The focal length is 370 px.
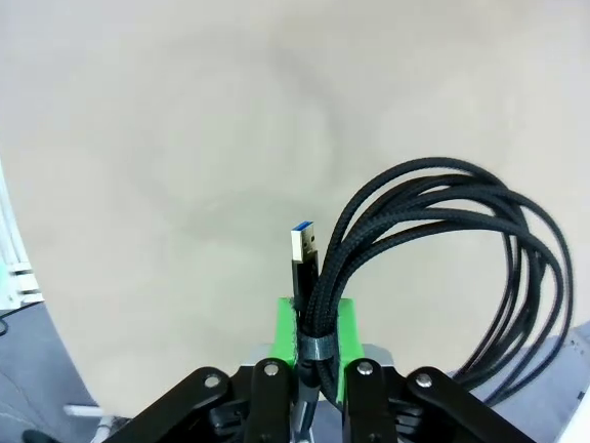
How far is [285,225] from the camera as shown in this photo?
257 mm

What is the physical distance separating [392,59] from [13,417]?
2215 millimetres

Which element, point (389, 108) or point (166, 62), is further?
point (389, 108)

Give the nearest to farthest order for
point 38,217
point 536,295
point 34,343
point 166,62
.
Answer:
point 536,295 < point 166,62 < point 38,217 < point 34,343

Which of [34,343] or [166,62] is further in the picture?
[34,343]

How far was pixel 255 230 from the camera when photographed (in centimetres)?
25.6

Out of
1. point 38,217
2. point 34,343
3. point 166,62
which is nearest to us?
point 166,62

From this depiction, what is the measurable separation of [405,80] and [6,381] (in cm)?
198.3

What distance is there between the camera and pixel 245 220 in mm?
253

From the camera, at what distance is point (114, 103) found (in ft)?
0.701

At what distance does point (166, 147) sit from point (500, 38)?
0.833 ft

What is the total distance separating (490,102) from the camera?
24.0 centimetres

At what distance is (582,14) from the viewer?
8.51 inches

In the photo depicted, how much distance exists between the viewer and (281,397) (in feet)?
0.289

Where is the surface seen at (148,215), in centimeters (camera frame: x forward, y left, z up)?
(24.3, 10.2, 0.5)

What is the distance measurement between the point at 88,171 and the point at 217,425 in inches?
8.00

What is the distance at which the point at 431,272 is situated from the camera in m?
0.286

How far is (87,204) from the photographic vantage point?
9.23 inches

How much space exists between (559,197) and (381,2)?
23.2 centimetres

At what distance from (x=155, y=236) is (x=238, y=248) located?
0.198 feet

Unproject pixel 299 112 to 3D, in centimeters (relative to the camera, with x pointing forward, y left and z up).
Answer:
(23.1, -0.3, 7.0)

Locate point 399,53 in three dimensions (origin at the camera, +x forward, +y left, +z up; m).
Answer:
(0.223, -0.070, 0.113)

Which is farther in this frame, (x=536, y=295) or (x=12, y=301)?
(x=12, y=301)
